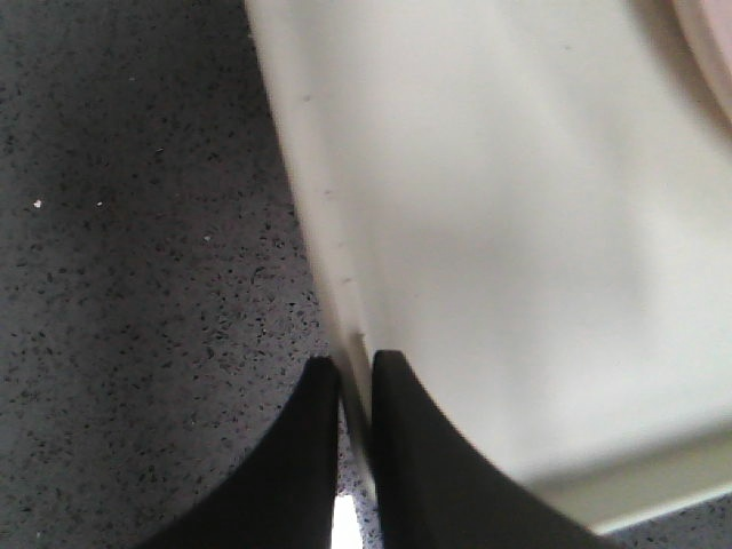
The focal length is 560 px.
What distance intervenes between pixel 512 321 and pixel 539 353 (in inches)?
0.44

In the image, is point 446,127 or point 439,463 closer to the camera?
point 439,463

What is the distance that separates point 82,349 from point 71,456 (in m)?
0.041

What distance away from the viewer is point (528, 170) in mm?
155

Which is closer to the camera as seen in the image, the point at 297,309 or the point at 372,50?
the point at 372,50

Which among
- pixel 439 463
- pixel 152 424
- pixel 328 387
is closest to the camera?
pixel 439 463

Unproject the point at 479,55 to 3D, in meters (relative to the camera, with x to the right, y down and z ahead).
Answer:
(0.035, -0.052, 0.152)

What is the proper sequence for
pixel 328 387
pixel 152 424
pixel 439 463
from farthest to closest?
pixel 152 424 > pixel 328 387 > pixel 439 463

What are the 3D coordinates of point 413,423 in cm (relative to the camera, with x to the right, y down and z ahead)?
(1.0, 2.7, 8.7)

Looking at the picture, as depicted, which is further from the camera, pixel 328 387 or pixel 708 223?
pixel 708 223

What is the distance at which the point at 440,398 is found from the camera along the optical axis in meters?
0.158

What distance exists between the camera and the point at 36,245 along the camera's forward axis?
221mm

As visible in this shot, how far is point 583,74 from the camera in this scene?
15.8cm

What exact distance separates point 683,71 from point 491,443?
119 millimetres

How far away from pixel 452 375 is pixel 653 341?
5.6cm

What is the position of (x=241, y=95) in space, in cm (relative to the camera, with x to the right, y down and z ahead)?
(-4.4, -6.2, 22.8)

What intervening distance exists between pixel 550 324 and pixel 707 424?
0.185 ft

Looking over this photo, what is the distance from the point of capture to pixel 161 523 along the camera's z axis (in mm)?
219

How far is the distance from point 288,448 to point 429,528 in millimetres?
26

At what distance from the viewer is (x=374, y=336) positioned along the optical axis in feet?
0.518

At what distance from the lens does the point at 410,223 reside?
15.6cm

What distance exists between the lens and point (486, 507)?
0.215ft

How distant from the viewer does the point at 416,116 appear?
0.154 m
